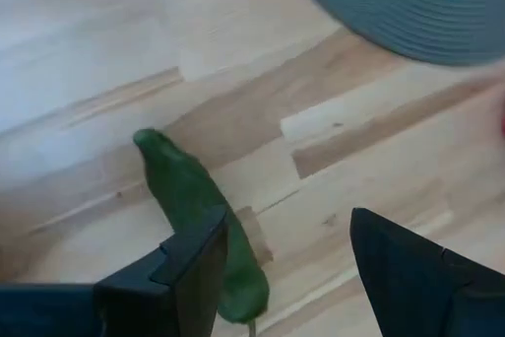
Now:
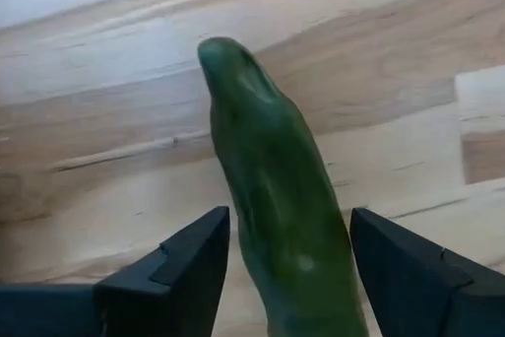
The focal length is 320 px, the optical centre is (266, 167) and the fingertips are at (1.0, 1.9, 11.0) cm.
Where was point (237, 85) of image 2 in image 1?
[161, 154]
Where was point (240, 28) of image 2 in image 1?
[149, 116]
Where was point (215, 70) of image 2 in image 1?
[145, 147]
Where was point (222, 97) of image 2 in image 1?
[149, 162]
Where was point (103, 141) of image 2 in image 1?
[64, 205]
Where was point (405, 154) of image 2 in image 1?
[263, 170]
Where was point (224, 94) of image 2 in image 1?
[150, 160]
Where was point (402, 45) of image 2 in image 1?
[246, 110]
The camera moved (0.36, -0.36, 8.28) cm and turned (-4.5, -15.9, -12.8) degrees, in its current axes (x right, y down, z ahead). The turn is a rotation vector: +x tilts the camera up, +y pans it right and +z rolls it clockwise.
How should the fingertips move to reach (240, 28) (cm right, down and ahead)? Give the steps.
Match in image 1: (149, 116)
Lens distortion: small
Without the rotation = (149, 116) rotated by (4.5, 15.9, 12.8) degrees = (257, 79)
Shift in y = 79 − 28 = 51 px
Pixels from centre = 79 − 167 = -88 px
Depth = (focal length × move down − pixels from centre × move ahead) ÷ shift = (320 × (-0.36) − (-88) × 8.28) ÷ 51 = (-115.2 − (-728.64)) ÷ 51 = 613.44 ÷ 51 = 12.0 cm
Right of the camera = (x − centre x) × depth ÷ focal length = (240 − 266) × 12.0 ÷ 320 = -1.0 cm
Down from the camera = (y − centre y) × depth ÷ focal length = (28 − 167) × 12.0 ÷ 320 = -5.2 cm
From the fingertips = (right, down, depth) − fingertips = (-1.0, -5.2, 12.0) − (1.0, 1.9, 11.0) = (-2.0, -7.1, 1.0) cm
Is that point where the fingertips would close? no
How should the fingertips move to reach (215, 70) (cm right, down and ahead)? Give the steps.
Match in image 1: (145, 147)
Lens distortion: small
Without the rotation = (145, 147) rotated by (4.5, 15.9, 12.8) degrees = (247, 108)
Shift in y = 108 − 70 = 38 px
Pixels from centre = 108 − 167 = -59 px
Depth = (focal length × move down − pixels from centre × move ahead) ÷ shift = (320 × (-0.36) − (-59) × 8.28) ÷ 38 = (-115.2 − (-488.52)) ÷ 38 = 373.32 ÷ 38 = 9.8 cm
Right of the camera = (x − centre x) × depth ÷ focal length = (215 − 266) × 9.8 ÷ 320 = -1.6 cm
Down from the camera = (y − centre y) × depth ÷ focal length = (70 − 167) × 9.8 ÷ 320 = -3.0 cm
From the fingertips = (right, down, depth) − fingertips = (-1.6, -3.0, 9.8) − (1.0, 1.9, 11.0) = (-2.6, -4.9, -1.2) cm
Is that point where the fingertips would close? no
